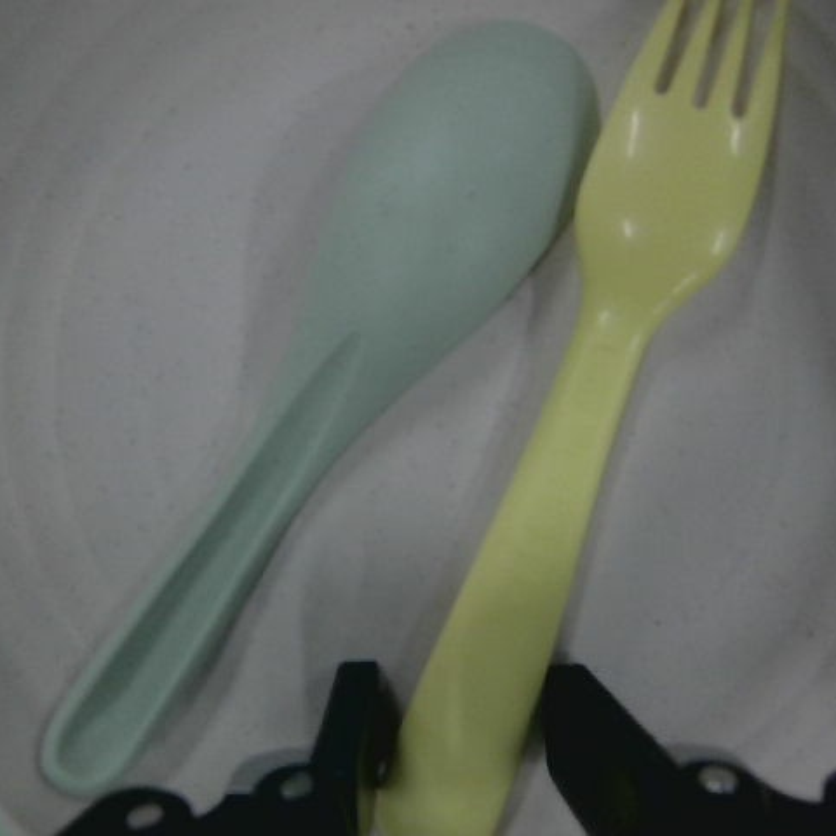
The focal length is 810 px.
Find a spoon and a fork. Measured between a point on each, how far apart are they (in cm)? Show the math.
Spoon: pixel (458, 182), depth ~ 13.1 cm
Fork: pixel (678, 157), depth ~ 13.0 cm
Gap across the image ~ 3.5 cm
Depth gap = 13.1 - 13.0 = 0.1 cm
Total distance = sqrt(gap across the image**2 + depth gap**2) = sqrt(3.5**2 + 0.1**2) = 3.5 cm
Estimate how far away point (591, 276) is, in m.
0.13
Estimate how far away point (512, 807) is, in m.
0.14
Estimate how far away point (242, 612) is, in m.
0.15
